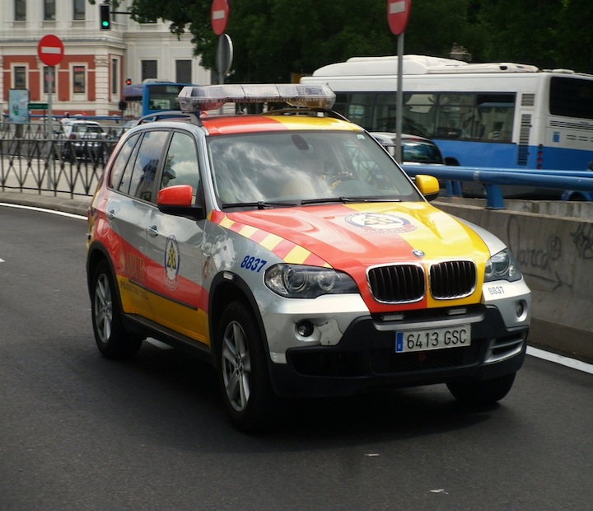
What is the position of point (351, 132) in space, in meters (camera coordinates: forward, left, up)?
(7.60, -0.35, 0.78)

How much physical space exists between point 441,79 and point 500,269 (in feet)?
71.7

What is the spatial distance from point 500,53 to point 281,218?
25.3m

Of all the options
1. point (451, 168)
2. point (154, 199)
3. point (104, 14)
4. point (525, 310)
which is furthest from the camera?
point (104, 14)

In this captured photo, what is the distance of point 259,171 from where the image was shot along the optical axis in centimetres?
700

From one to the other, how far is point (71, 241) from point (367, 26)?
2234 cm

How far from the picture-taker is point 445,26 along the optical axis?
37.0 m

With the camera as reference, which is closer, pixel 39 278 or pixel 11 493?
pixel 11 493

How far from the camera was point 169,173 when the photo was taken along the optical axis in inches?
295

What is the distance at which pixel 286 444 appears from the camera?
5.98 m

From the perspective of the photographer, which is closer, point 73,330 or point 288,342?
point 288,342

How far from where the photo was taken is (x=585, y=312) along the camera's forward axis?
843cm

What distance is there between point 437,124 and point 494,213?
18446 mm

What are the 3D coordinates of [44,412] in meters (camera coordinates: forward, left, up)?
(6.69, 1.40, -0.87)

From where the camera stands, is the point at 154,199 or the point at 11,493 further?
the point at 154,199

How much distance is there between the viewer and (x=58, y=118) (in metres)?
69.9

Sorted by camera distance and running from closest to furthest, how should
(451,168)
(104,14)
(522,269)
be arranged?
(522,269)
(451,168)
(104,14)

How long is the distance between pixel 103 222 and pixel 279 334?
2932 millimetres

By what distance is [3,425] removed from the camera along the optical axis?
6.40 meters

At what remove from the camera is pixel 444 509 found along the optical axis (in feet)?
16.0

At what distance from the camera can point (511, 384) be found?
21.9ft

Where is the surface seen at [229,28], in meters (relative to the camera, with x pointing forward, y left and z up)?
(38.75, 2.17, 7.33)

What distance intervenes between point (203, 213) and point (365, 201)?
0.95m
